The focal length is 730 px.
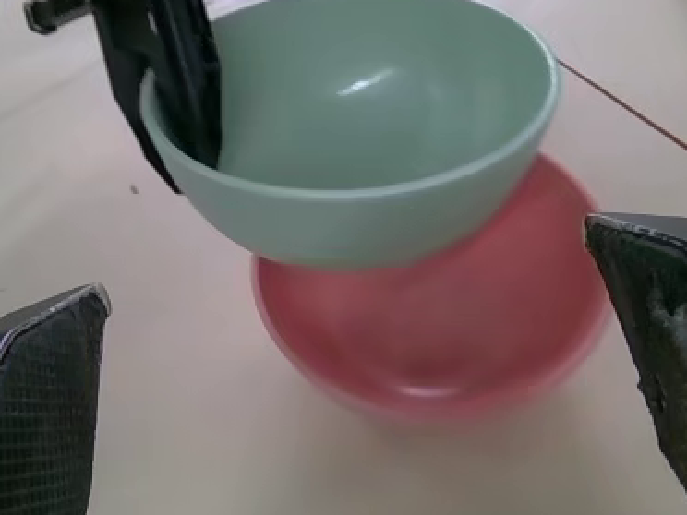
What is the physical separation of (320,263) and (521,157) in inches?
2.47

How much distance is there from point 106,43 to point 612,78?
26.6 cm

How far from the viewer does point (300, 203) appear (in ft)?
0.61

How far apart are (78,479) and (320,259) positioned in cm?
13.1

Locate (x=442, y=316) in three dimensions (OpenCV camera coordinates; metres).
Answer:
(0.038, 0.023, 0.293)

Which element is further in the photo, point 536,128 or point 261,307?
point 261,307

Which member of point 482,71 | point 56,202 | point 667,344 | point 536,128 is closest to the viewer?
point 667,344

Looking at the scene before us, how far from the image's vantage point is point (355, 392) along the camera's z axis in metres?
0.25

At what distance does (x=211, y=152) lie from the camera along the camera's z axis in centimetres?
24.0

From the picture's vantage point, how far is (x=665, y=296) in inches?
3.25

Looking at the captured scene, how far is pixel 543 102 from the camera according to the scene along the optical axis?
0.19 metres

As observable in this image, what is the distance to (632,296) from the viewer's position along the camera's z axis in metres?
0.09

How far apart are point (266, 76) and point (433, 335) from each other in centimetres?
11.7

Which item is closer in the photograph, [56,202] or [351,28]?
[351,28]

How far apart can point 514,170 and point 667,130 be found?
18.8 centimetres

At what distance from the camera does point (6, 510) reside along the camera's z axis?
0.219ft

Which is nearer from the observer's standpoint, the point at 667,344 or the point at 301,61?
the point at 667,344

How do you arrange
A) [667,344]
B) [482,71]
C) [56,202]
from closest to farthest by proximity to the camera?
[667,344], [482,71], [56,202]

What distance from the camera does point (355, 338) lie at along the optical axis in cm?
28.3

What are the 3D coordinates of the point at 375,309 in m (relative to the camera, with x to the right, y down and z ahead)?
(0.012, 0.021, 0.293)

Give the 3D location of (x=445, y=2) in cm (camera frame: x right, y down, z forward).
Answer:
(3.1, -7.8, 22.3)

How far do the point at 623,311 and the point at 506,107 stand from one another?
0.445ft

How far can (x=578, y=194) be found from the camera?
29.0 cm
